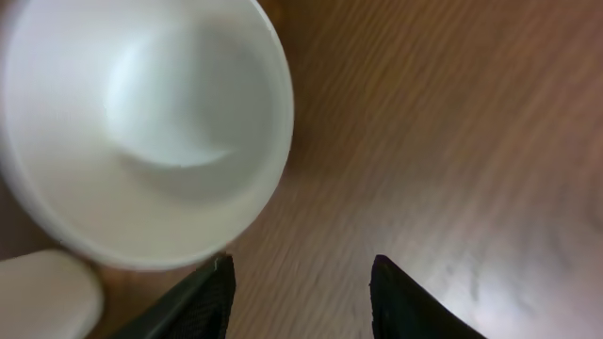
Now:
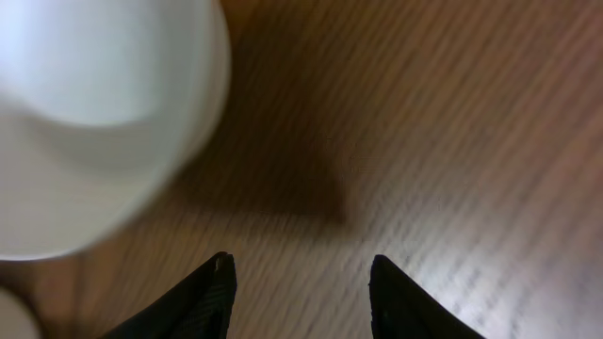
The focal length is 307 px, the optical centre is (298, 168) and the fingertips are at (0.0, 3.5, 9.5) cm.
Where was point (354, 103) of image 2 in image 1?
[348, 99]
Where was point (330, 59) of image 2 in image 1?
[329, 68]
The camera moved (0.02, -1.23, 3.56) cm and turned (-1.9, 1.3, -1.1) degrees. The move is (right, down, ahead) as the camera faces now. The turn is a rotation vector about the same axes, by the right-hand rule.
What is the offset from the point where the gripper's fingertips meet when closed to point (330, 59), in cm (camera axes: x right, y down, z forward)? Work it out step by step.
Same point in image 1: (329, 68)
Lens distortion: small
Corrected for the turn = (329, 68) rotated by (1.9, -1.3, 1.1) degrees = (324, 57)
Parallax in x = 324 - 330 = -6 px, too small to triangulate
Estimated depth ~ 10.7 cm
Right of the camera = (x - centre x) * depth / focal length = (330 - 298) * 10.7 / 307 = 1.1 cm
Down from the camera = (y - centre y) * depth / focal length = (59 - 168) * 10.7 / 307 = -3.8 cm
Offset = (right, down, depth) - fingertips = (1.1, -3.8, 10.7) - (0.0, 3.5, 9.5) = (1.1, -7.3, 1.2) cm
Between the fingers? no
